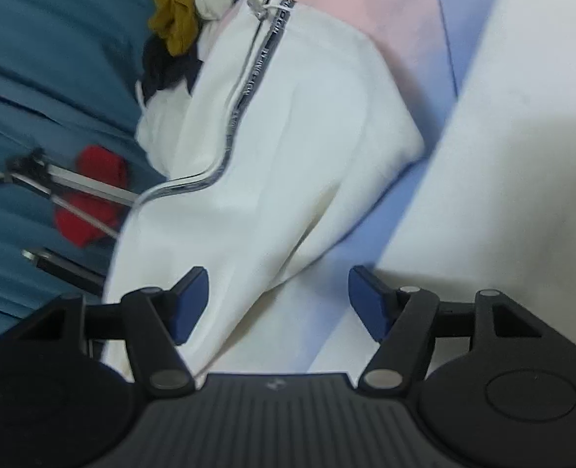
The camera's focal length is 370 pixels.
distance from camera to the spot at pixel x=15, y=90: 105 cm
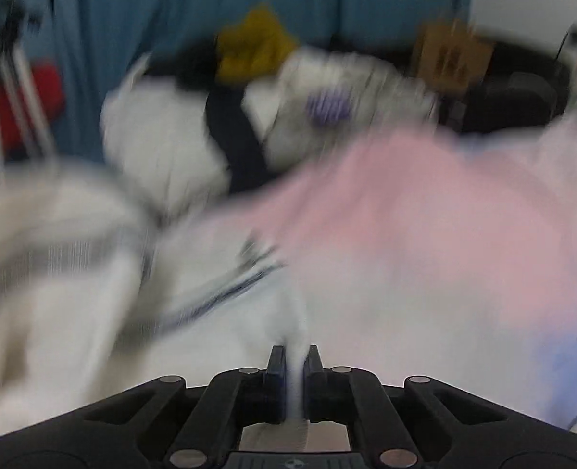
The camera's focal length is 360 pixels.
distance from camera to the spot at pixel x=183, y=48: 97 cm
